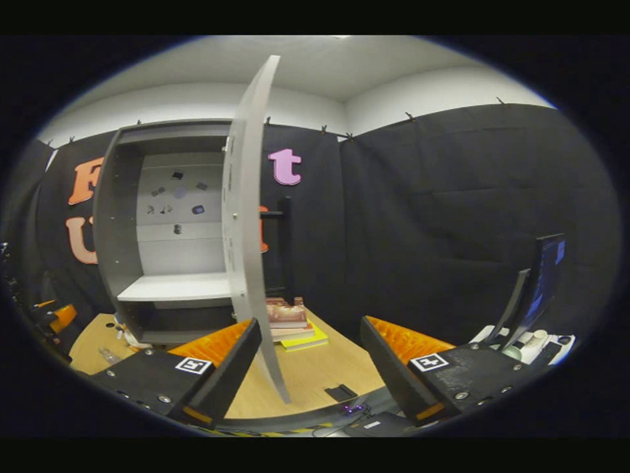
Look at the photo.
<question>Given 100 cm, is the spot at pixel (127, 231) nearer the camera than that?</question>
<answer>yes</answer>
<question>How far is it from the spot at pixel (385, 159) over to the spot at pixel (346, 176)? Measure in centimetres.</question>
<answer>28.7 cm</answer>
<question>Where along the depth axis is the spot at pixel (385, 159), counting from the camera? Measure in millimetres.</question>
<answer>1053 mm</answer>
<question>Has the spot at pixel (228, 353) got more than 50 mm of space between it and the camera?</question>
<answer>yes</answer>
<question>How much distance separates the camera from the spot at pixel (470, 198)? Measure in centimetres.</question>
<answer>70.6 cm</answer>
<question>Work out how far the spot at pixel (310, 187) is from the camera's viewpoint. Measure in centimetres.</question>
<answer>117.8 cm</answer>
